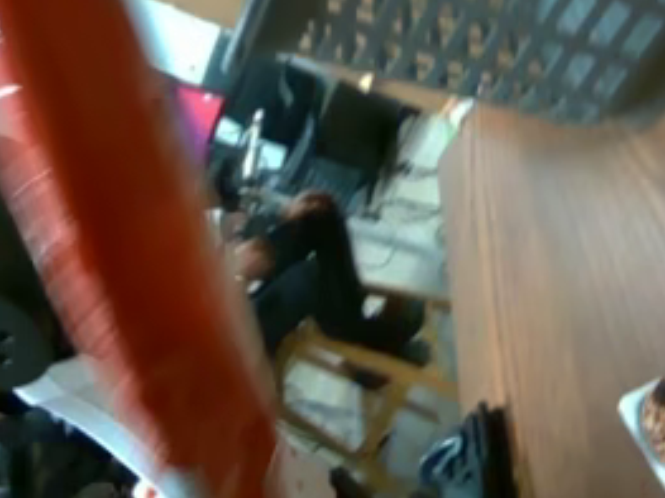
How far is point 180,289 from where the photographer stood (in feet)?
0.314

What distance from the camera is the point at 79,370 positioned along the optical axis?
33.4 centimetres

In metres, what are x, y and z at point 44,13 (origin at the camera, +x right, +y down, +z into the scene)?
(-0.027, -0.022, 0.074)

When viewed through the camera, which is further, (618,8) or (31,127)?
(618,8)

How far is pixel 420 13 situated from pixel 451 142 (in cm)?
47.5

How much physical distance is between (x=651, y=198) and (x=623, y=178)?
0.134ft

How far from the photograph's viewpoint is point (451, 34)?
0.492 meters

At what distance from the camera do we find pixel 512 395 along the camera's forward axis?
0.626m

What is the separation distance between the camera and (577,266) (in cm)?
59.4

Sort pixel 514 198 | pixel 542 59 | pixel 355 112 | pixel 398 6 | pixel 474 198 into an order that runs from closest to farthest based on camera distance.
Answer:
1. pixel 398 6
2. pixel 542 59
3. pixel 514 198
4. pixel 474 198
5. pixel 355 112

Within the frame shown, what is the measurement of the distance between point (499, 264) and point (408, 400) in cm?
166.9

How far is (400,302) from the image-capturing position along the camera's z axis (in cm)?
242.2

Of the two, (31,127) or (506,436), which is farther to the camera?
(506,436)

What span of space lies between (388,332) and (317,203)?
1.388 feet

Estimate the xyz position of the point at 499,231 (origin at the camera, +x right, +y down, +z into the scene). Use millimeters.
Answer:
(146, -16, 744)

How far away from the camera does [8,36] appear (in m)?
0.071

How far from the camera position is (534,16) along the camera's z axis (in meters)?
0.486

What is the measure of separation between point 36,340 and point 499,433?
39.7cm

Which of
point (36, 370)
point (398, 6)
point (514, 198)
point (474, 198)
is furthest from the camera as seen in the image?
point (474, 198)

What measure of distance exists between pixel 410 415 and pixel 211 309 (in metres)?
2.314

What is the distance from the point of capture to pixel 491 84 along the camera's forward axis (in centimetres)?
52.4

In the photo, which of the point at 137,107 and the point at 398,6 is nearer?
the point at 137,107

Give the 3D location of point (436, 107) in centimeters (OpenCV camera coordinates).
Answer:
(11.8, -16.4, 95.9)
